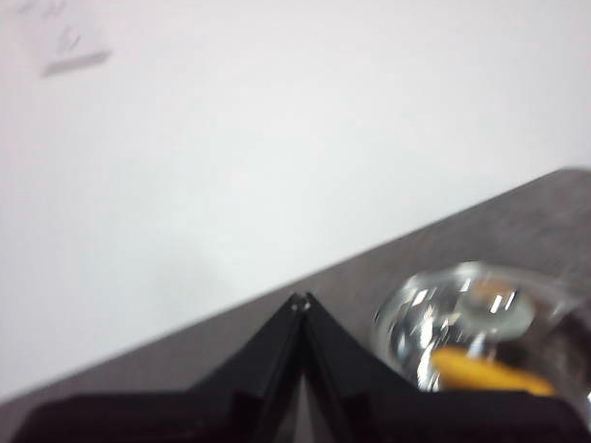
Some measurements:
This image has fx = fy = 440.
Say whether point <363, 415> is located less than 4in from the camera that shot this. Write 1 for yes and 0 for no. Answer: 1
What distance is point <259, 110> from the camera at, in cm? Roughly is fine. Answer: 71
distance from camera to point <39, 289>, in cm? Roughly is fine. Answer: 67
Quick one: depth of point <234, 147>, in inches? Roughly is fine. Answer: 28
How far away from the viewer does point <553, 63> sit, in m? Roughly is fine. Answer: 0.95
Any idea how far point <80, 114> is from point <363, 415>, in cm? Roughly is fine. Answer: 65
